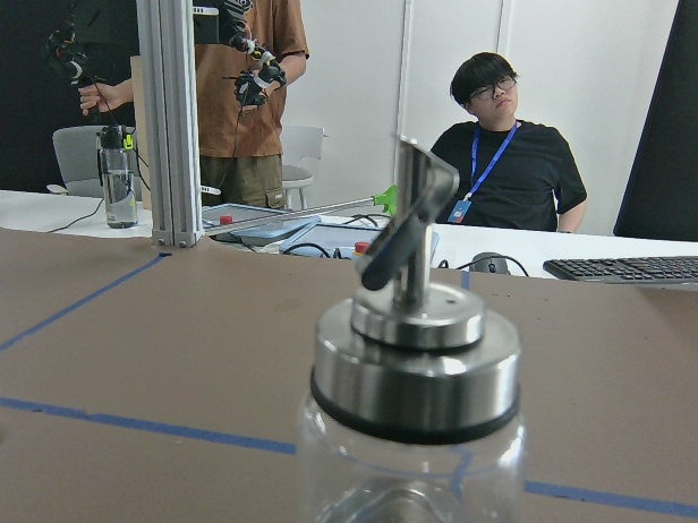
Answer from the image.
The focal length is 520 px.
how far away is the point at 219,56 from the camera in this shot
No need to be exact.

167cm

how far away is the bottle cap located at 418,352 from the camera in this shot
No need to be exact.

12cm

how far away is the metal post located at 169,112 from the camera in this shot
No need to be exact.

67cm

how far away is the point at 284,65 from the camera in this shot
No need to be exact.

176cm

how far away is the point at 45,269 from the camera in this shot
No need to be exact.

64cm

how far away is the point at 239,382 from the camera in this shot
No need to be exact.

42cm

